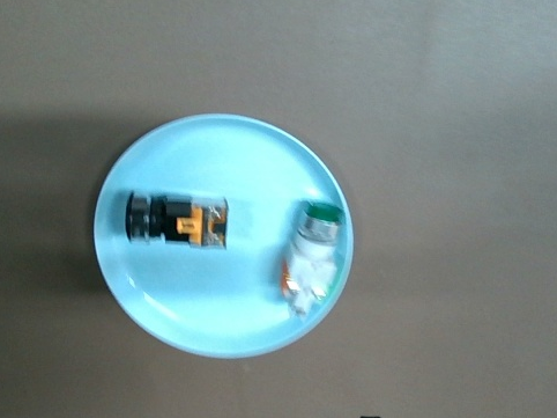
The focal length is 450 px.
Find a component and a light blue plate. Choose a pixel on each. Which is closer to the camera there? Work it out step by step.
Component: pixel (176, 219), depth ≈ 29.7 cm
Light blue plate: pixel (212, 302), depth ≈ 35.6 cm
Comparison: 29.7 < 35.6
Answer: component
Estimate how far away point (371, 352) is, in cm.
37.8
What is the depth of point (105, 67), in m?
0.290
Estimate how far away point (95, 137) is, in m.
0.308
